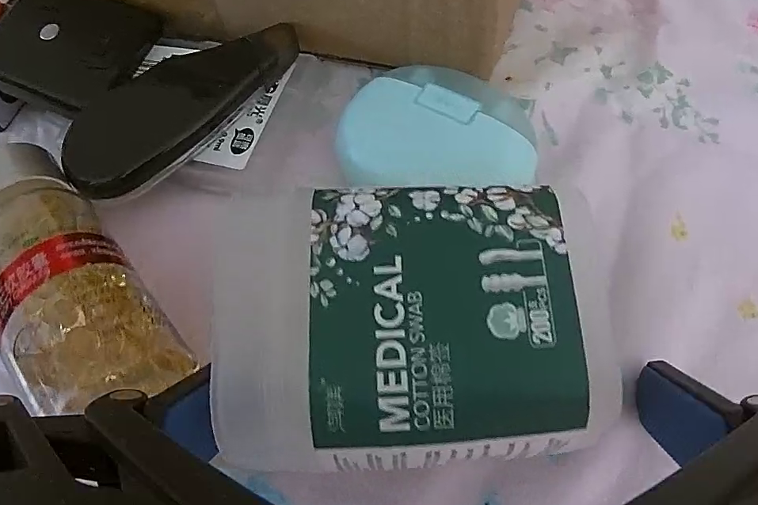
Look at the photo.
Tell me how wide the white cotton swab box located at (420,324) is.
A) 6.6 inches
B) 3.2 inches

B) 3.2 inches

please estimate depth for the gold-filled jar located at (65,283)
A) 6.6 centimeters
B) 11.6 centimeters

B) 11.6 centimeters

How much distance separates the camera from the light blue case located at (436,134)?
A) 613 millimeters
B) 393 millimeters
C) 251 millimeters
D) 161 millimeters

D) 161 millimeters

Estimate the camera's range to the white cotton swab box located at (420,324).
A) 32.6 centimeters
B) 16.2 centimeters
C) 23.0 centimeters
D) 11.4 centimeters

D) 11.4 centimeters

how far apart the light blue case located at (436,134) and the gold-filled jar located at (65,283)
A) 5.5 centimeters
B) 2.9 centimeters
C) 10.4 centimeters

C) 10.4 centimeters

